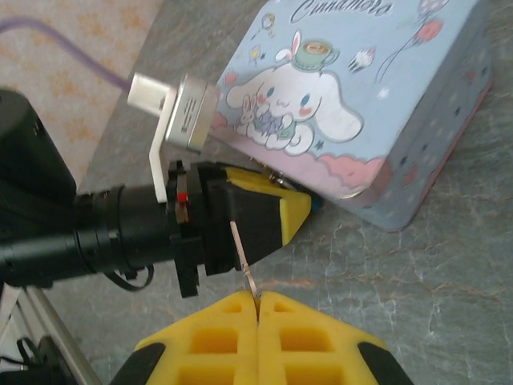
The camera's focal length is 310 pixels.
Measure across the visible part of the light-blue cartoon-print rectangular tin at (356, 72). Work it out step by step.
Real span ≈ 16.5 cm
Edges: (255, 18), (462, 130)
Span in the image = sqrt((462 - 255)^2 + (130 - 18)^2) = 235 px
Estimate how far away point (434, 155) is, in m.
0.181
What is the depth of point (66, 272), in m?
0.193
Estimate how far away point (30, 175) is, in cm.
15.2
